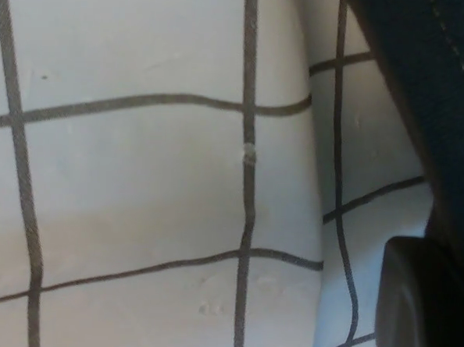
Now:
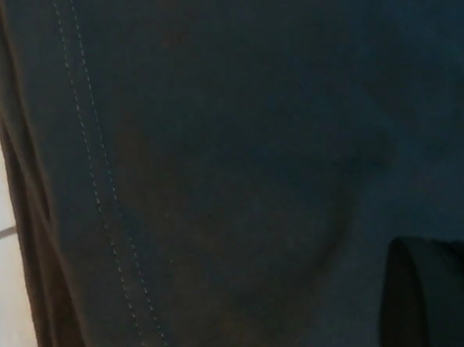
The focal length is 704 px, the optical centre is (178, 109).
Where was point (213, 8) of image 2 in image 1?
out of view
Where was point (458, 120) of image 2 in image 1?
out of view
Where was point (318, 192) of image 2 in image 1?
out of view
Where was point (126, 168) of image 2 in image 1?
out of view
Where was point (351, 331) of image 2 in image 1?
out of view
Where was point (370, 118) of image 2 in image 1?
out of view
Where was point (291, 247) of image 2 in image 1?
out of view
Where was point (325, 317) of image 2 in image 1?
out of view
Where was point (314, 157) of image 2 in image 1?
out of view
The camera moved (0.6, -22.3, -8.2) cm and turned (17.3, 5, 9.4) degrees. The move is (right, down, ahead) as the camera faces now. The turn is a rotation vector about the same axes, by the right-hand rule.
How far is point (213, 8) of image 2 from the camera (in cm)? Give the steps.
Match in image 1: out of view, so can't triangulate
Depth by eye ≈ 23.5 cm
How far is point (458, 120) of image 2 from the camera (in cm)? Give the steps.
Match in image 1: out of view, so can't triangulate
Depth by eye ≈ 29.8 cm
